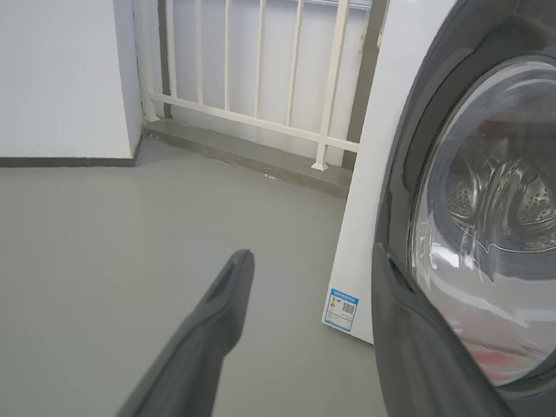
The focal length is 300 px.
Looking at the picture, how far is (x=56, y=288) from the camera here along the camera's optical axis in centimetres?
73.5

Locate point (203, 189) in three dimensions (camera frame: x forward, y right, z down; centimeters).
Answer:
(126.0, -29.5, -7.7)

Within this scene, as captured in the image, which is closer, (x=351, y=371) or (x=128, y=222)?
(x=351, y=371)

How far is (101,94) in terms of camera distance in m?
1.257

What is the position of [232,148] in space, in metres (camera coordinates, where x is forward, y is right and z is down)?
(1.469, -0.213, -0.286)

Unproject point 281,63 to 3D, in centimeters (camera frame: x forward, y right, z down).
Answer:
(125.4, 1.7, -61.5)

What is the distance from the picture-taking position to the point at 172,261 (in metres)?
0.855

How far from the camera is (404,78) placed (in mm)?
407

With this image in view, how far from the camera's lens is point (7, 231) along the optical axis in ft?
2.982

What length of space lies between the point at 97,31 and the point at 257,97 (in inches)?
24.71

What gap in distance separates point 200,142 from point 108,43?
51.8 centimetres

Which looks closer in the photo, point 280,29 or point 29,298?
point 29,298

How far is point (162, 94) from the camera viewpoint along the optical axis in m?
1.566

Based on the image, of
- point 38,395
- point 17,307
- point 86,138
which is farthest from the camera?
point 86,138

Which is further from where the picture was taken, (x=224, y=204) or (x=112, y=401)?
(x=224, y=204)

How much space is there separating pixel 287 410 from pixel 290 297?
0.280 metres

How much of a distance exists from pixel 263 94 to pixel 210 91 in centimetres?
28.7

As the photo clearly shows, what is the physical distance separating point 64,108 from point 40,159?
0.760 ft

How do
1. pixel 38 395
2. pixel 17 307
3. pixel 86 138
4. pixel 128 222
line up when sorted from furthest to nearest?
pixel 86 138
pixel 128 222
pixel 17 307
pixel 38 395

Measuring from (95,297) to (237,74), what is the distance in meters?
1.062

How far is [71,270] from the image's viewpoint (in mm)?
792

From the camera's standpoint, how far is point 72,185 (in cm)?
119.1

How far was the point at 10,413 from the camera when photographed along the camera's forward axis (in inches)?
19.14
